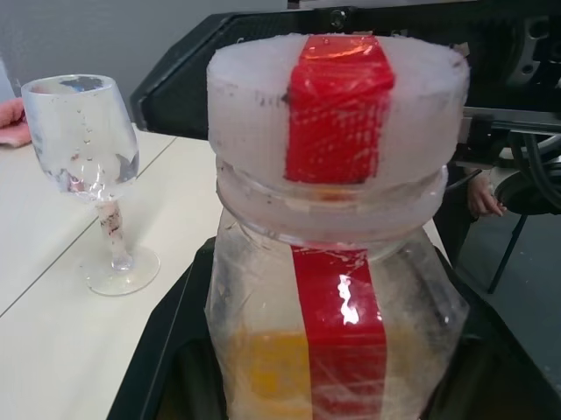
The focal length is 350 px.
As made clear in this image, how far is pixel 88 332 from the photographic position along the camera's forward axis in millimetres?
273

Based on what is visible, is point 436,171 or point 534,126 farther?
point 534,126

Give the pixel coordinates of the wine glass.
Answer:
(84, 149)

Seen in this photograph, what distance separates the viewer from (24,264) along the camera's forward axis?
1.080 ft

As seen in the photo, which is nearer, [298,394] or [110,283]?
[298,394]

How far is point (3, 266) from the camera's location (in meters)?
0.33

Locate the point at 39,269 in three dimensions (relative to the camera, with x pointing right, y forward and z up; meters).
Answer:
(-0.229, 0.324, -0.054)

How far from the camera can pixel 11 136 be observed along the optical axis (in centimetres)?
53.7

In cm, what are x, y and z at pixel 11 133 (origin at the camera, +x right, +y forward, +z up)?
(-43.0, 54.3, 12.7)

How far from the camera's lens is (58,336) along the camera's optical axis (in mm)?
269

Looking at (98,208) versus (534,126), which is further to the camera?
(98,208)

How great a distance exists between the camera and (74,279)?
31.6 cm

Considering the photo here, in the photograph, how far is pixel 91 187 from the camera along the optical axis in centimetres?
25.5

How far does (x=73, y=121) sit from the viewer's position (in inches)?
8.96

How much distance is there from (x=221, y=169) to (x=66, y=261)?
340 mm

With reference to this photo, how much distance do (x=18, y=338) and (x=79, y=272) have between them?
0.07 metres

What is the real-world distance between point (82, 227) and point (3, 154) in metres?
0.26

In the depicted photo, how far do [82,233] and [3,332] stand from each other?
0.407 ft
